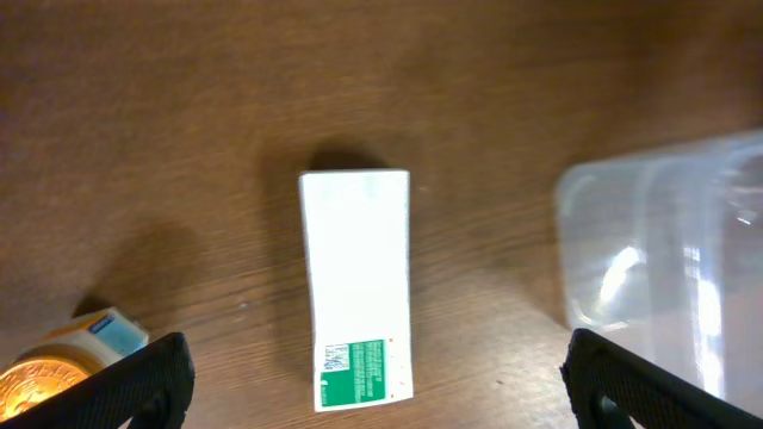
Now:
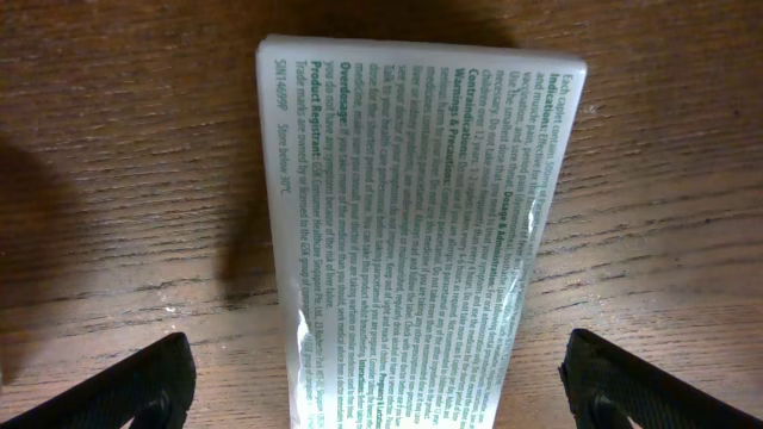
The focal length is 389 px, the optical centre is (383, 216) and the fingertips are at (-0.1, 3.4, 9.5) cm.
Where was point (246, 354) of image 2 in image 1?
[281, 330]
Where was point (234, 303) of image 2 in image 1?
[275, 298]
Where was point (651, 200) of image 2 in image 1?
[462, 223]
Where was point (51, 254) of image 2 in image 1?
[187, 278]
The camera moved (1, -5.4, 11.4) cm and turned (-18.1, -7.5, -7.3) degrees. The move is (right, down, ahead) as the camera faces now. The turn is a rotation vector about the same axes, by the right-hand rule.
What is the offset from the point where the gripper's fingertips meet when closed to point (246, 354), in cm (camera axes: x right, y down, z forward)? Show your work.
Same point in image 1: (281, 330)
Lens distortion: small
Without the rotation = (281, 330) rotated by (18.1, 7.5, 7.3) degrees = (332, 193)
Disparity in y = 193 - 354 = -161 px
Pixels from centre = 193 - 216 = -23 px
Depth = (focal length * move down - pixels from centre * move ahead) / disparity = (389 * (-5.4) - (-23) * 11.4) / (-161) = (-2100.6 - (-262.2)) / (-161) = -1838.4 / (-161) = 11.4 cm
Right of the camera = (x - centre x) * depth / focal length = (246 - 383) * 11.4 / 389 = -4.0 cm
Down from the camera = (y - centre y) * depth / focal length = (354 - 216) * 11.4 / 389 = 4.0 cm
Offset = (right, down, depth) - fingertips = (-4.0, 4.0, 11.4) - (-0.1, 3.4, 9.5) = (-3.9, 0.6, 1.9) cm
Between the fingers? maybe
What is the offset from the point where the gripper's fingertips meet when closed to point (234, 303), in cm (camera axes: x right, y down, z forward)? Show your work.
Same point in image 1: (275, 298)
Lens distortion: small
Without the rotation = (275, 298) rotated by (18.1, 7.5, 7.3) degrees = (328, 163)
Disparity in y = 163 - 303 = -140 px
Pixels from centre = 163 - 216 = -53 px
Depth = (focal length * move down - pixels from centre * move ahead) / disparity = (389 * (-5.4) - (-53) * 11.4) / (-140) = (-2100.6 - (-604.2)) / (-140) = -1496.4 / (-140) = 10.7 cm
Right of the camera = (x - centre x) * depth / focal length = (234 - 383) * 10.7 / 389 = -4.1 cm
Down from the camera = (y - centre y) * depth / focal length = (303 - 216) * 10.7 / 389 = 2.4 cm
Offset = (right, down, depth) - fingertips = (-4.1, 2.4, 10.7) - (-0.1, 3.4, 9.5) = (-4.0, -1.0, 1.2) cm
Between the fingers? maybe
